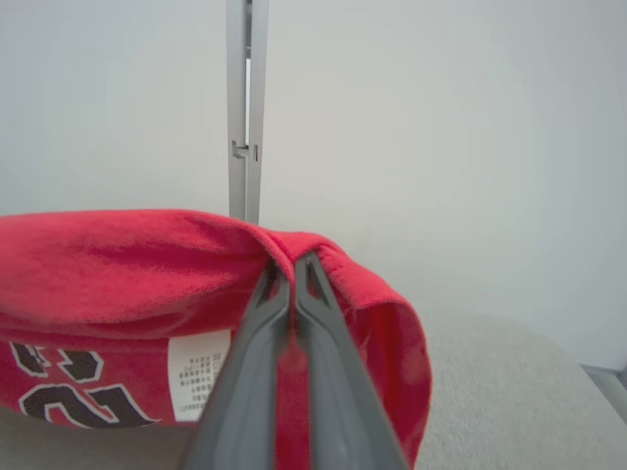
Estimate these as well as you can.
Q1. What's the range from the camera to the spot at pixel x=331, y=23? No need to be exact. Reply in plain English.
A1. Around 575 millimeters.

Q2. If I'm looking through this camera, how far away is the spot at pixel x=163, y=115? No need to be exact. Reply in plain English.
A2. About 677 millimeters from the camera.

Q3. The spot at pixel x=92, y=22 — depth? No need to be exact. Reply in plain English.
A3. Depth: 606 millimeters.

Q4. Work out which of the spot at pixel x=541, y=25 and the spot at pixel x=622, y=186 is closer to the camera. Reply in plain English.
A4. The spot at pixel x=541, y=25 is closest.

